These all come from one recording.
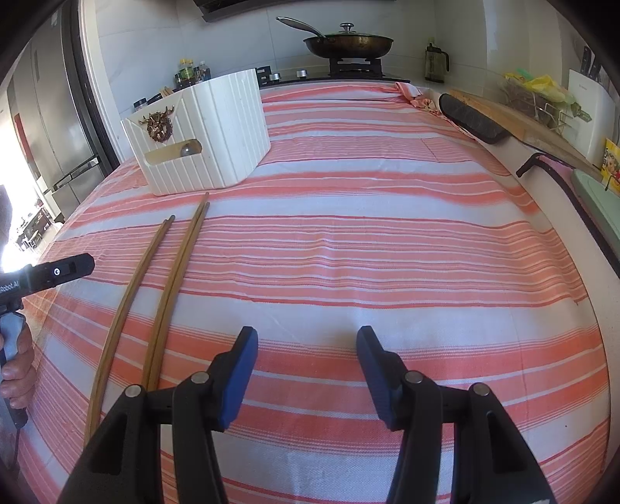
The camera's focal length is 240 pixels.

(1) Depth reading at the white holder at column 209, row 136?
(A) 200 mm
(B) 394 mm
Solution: (A)
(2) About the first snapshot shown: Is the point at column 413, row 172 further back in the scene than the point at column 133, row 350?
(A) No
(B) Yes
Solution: (B)
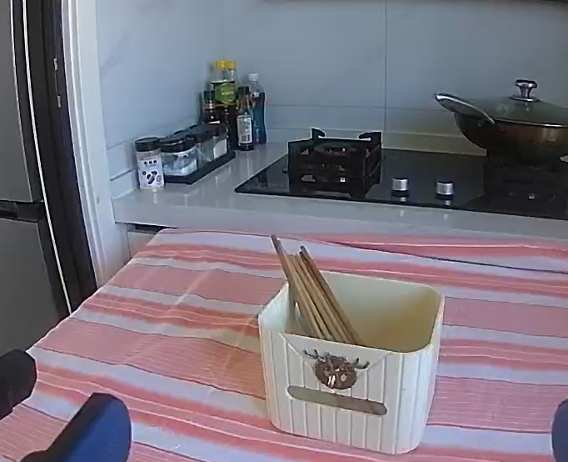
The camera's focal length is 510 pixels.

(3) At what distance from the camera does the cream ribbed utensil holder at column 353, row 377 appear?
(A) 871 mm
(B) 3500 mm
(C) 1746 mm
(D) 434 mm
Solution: (D)
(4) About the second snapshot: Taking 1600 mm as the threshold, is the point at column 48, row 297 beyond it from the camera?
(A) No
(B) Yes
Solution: (A)
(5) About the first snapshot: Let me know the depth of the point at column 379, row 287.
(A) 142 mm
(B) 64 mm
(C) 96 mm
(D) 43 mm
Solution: (A)
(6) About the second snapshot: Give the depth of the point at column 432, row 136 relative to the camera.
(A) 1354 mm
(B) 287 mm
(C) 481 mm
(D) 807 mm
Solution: (A)
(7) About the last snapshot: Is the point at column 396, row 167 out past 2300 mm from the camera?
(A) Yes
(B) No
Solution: (B)
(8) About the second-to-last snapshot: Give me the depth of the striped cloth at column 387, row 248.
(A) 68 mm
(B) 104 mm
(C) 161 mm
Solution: (C)
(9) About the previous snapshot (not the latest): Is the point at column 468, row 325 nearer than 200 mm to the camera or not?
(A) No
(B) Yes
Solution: (B)
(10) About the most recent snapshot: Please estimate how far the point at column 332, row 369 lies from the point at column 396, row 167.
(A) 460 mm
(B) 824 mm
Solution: (B)
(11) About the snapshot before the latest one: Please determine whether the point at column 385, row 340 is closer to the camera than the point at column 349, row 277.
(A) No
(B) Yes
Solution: (B)
